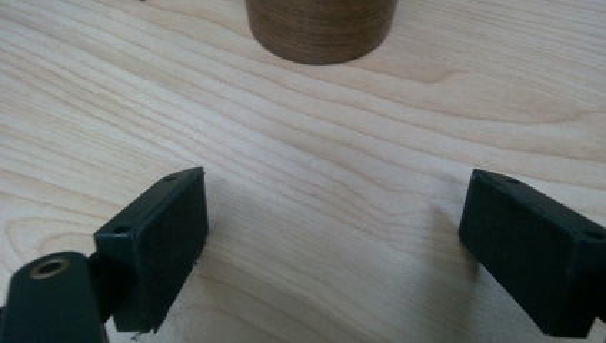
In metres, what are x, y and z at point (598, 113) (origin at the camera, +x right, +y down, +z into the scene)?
(0.119, -0.023, 0.124)

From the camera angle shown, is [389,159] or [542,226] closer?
[542,226]

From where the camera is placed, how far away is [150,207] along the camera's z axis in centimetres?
6.6

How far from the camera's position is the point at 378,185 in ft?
0.362

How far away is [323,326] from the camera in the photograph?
90mm

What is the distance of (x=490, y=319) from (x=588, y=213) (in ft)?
0.175

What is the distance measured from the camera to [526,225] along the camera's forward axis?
0.221 feet

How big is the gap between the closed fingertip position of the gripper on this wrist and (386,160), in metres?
0.025

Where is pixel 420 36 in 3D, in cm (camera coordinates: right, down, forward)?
(5.6, -6.3, 14.5)

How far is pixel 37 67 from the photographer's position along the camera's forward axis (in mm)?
138

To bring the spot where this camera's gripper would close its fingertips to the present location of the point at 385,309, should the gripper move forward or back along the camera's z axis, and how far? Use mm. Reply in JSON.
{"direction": "back", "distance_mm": 21}

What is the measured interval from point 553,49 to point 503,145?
6.4 centimetres

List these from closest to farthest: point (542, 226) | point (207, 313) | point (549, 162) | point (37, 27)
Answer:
point (542, 226), point (207, 313), point (549, 162), point (37, 27)

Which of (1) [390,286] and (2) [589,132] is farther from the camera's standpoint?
(2) [589,132]

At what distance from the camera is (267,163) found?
11.4 centimetres

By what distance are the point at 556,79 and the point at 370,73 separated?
80mm

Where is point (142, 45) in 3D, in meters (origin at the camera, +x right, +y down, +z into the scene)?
(-0.075, -0.059, 0.144)

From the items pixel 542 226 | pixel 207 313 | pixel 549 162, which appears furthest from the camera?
pixel 549 162

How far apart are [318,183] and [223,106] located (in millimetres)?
51

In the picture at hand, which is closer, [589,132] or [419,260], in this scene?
[419,260]

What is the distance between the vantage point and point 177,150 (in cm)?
11.7

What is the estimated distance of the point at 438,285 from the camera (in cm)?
9.5

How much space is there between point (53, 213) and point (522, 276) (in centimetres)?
14.0

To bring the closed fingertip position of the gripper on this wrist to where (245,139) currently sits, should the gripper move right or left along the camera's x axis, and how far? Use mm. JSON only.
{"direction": "left", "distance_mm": 31}

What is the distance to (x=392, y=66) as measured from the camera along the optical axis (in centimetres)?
13.6

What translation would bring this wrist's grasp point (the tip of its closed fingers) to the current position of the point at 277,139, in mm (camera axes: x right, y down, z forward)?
(-18, -19, 7)

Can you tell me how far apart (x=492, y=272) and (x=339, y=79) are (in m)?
0.091
